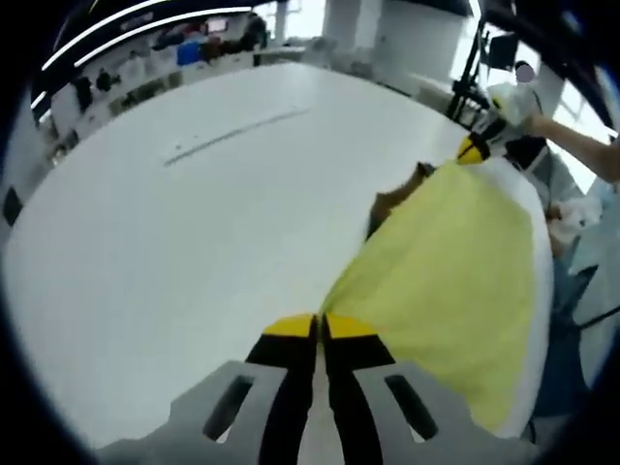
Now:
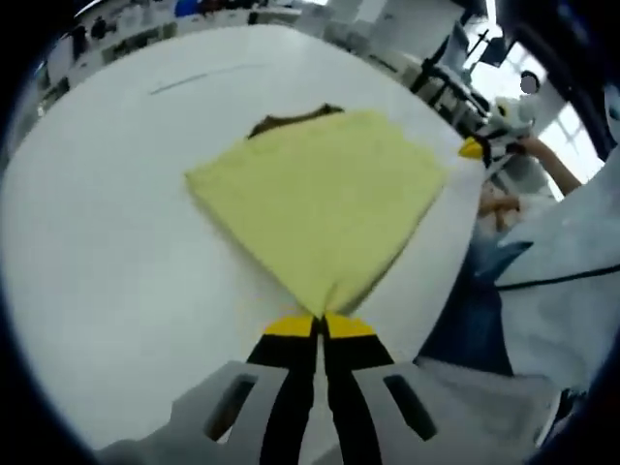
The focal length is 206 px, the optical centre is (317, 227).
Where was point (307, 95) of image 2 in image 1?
[391, 156]
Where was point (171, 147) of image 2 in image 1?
[240, 280]
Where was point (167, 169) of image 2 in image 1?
[249, 328]
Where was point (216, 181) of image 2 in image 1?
hidden
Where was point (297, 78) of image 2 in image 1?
[364, 131]
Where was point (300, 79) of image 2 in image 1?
[368, 132]
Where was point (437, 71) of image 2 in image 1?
[475, 95]
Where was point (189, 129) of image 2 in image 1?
[258, 238]
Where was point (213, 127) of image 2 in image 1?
[300, 232]
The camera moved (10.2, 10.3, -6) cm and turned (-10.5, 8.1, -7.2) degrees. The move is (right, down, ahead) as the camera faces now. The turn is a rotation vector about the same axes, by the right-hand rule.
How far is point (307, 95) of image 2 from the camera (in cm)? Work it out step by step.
In image 1: (391, 156)
Lens distortion: too large to triangulate
Estimated depth ≈ 32.2 cm
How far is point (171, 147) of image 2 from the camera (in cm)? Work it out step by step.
In image 1: (240, 280)
Lens distortion: too large to triangulate
Estimated depth ≈ 19.3 cm
